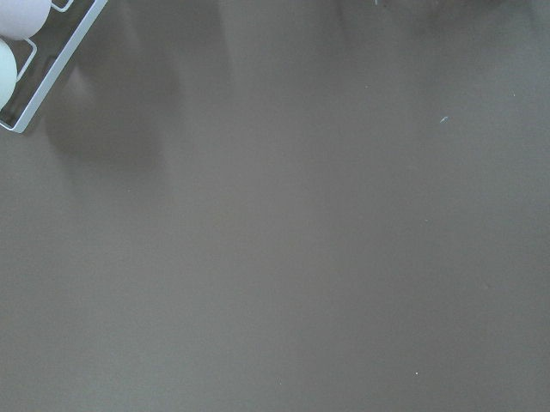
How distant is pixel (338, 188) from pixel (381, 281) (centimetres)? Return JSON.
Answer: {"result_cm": 10.0}
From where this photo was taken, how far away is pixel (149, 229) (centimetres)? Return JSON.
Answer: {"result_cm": 40.2}
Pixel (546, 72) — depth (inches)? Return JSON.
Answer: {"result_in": 15.3}
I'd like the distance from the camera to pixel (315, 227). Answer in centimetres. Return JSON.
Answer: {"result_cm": 39.5}
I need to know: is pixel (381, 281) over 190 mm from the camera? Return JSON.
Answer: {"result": true}
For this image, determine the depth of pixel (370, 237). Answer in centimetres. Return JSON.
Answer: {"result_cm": 39.2}
